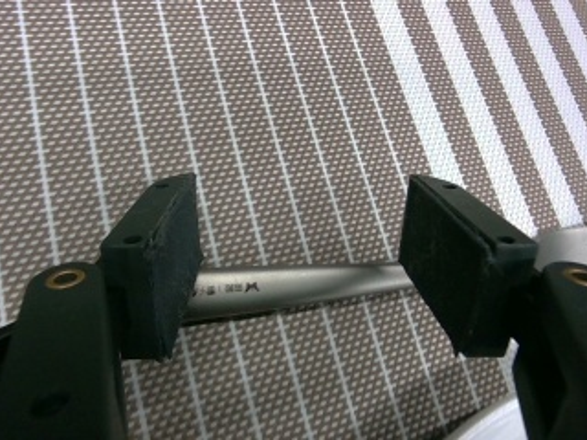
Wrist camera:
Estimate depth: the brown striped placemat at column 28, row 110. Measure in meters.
0.103 meters.
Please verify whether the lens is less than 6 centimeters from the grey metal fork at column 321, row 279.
No.
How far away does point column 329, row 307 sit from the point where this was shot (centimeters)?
11.2 centimeters.
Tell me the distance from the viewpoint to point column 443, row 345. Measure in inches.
4.7 inches.
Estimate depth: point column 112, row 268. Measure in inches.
2.6 inches.
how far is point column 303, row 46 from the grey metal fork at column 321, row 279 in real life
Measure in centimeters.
7.9 centimeters.
